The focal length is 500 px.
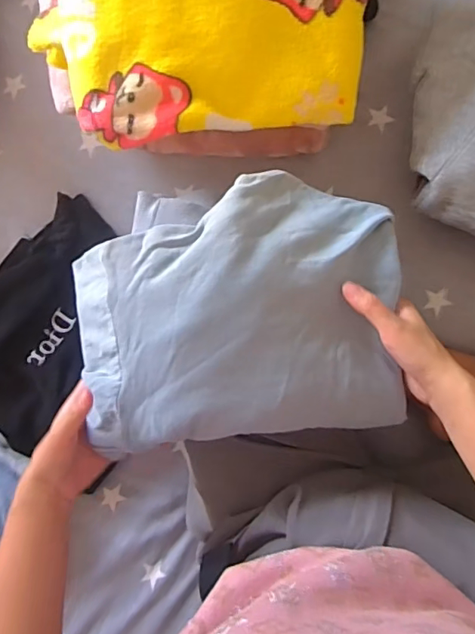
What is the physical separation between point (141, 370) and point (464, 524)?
12.72 inches

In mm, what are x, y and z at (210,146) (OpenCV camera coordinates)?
(-31, -197, 564)

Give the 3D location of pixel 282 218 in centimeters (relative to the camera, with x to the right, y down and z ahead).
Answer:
(4.0, -8.8, 43.7)

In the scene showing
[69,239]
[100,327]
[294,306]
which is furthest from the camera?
[69,239]

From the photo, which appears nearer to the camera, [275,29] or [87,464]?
[275,29]

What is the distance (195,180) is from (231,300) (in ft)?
0.840

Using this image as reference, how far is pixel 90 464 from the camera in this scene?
488mm

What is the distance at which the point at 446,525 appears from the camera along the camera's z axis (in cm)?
44.8

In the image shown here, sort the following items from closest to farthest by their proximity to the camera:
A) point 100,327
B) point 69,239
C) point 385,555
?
1. point 385,555
2. point 100,327
3. point 69,239

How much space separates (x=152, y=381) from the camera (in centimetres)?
44.0

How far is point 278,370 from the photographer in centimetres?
42.1

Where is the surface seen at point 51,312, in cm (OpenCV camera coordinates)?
(-22.7, -0.7, 61.6)

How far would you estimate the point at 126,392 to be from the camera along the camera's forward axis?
0.451m

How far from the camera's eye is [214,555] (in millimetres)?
472

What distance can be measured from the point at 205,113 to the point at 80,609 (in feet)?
1.956

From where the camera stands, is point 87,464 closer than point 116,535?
Yes

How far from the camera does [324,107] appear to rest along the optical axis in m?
0.443

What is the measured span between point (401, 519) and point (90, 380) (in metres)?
0.309

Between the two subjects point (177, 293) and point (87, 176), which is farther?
point (87, 176)

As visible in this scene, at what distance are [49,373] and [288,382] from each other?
1.062ft

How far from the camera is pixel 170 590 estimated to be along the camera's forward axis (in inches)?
24.20

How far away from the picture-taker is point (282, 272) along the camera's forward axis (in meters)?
0.417

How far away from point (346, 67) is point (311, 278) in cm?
19.7
